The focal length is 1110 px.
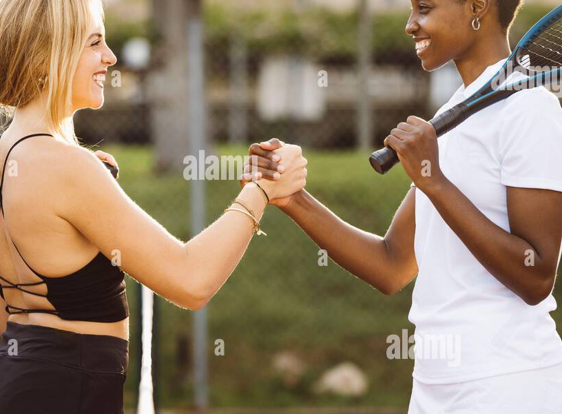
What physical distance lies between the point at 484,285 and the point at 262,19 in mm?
17152

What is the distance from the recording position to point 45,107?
254 centimetres

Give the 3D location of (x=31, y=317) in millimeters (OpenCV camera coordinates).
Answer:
(-571, 252, 2505)

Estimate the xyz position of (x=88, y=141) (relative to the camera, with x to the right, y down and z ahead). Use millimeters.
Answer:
(-2848, -969, 16239)

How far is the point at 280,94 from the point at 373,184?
9.93m

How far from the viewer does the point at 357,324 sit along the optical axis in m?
8.40

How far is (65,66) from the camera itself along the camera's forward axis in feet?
8.34

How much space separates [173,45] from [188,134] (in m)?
0.96

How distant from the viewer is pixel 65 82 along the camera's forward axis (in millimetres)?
2555

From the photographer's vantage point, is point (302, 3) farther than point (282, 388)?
Yes

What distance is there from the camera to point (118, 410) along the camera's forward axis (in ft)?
8.47

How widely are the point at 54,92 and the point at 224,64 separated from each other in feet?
54.7

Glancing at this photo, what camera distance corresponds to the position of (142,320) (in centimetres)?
353

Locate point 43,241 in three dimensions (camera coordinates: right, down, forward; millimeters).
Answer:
(-531, 77, 2450)

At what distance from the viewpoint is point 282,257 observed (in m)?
8.83

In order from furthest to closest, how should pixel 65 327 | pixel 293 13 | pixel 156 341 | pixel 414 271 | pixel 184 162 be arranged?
pixel 293 13 > pixel 184 162 > pixel 156 341 > pixel 414 271 > pixel 65 327

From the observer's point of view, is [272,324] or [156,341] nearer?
[156,341]

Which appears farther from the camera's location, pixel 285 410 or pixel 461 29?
pixel 285 410

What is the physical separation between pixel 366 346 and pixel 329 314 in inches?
15.9

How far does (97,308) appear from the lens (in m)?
2.51

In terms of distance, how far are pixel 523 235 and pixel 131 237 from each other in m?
0.88

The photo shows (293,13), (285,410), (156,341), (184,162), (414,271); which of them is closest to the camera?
(414,271)

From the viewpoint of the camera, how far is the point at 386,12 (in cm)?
2092
